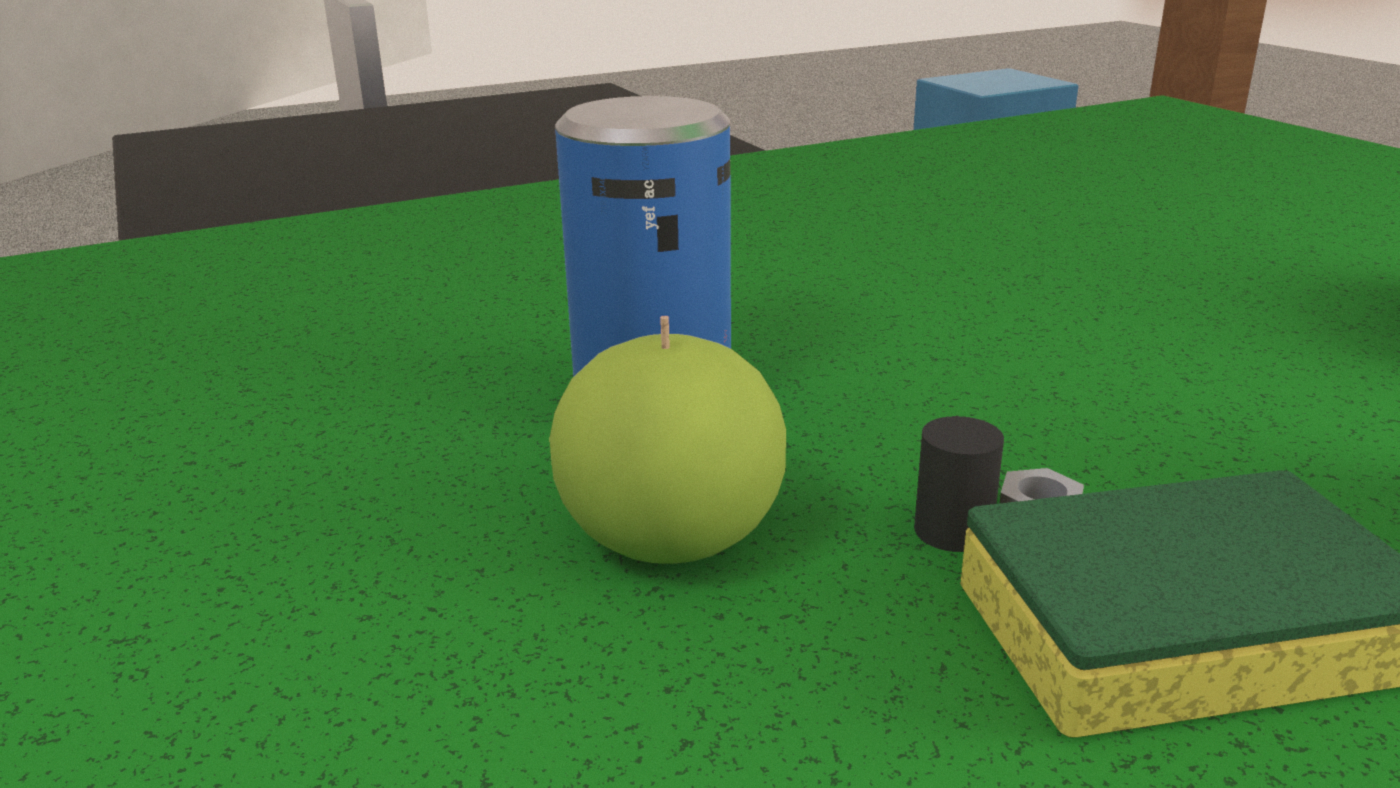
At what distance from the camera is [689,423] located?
0.327 m

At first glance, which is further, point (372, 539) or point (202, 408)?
point (202, 408)

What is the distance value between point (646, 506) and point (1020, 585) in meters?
0.108

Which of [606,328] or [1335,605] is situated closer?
[1335,605]

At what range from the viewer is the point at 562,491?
13.68 inches

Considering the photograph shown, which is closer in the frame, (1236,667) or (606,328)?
(1236,667)

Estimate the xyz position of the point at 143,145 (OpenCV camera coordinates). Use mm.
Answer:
(-771, -344, 1539)

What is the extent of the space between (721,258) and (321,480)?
17.3 cm

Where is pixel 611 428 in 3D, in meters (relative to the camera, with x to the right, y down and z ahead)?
(-0.026, 0.010, 0.329)

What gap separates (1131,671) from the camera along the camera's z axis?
282 millimetres

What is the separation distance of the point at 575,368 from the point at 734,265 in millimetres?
196

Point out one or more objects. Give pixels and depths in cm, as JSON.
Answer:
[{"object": "sponge", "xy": [1185, 599], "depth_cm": 29.6}, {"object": "cylinder", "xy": [955, 477], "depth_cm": 35.7}]

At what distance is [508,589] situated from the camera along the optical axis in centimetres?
35.4

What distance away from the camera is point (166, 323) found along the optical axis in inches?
22.04

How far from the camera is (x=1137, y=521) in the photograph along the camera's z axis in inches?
13.01

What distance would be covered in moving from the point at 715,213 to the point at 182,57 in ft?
13.602

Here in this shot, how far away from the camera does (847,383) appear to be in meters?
0.485

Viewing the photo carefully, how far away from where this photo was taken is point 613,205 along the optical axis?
0.402m
